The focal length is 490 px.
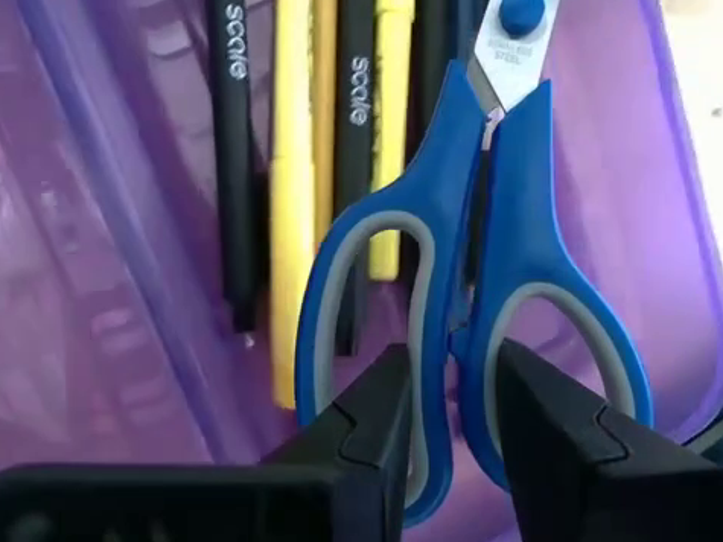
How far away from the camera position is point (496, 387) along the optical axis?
0.09 metres

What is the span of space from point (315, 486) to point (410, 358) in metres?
0.06

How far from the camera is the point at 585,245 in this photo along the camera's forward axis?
174 millimetres

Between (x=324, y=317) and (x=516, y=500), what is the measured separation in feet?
0.16

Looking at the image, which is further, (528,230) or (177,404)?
(177,404)

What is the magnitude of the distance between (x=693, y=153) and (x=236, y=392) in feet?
0.63

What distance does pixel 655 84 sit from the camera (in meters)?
0.18

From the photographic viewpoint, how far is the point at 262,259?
141 mm

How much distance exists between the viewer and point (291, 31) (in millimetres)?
137

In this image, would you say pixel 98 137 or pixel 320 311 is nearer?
pixel 320 311

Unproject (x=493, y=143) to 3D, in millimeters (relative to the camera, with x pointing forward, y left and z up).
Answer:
(100, -27, 26)

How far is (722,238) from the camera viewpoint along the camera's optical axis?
0.20 m

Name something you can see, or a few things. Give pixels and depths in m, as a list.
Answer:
- small blue-handled scissors (481,273): 0.101 m
- thin black pens (233,151): 0.133 m

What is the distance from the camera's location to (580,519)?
0.06 metres

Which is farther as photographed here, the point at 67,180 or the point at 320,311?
the point at 67,180

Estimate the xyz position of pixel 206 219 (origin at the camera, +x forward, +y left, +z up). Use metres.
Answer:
(0.139, 0.043, 0.014)

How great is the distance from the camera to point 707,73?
0.19m
